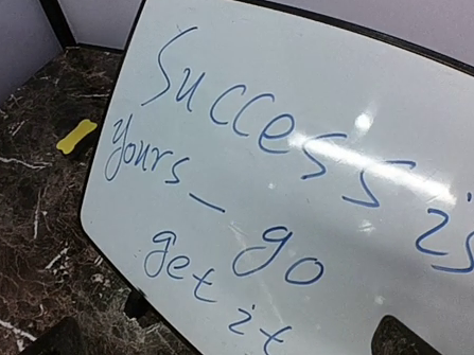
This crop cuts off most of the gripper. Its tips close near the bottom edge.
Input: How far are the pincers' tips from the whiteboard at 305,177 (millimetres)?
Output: 160 mm.
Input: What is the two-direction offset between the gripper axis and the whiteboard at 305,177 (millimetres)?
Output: 52 mm right, 29 mm down.
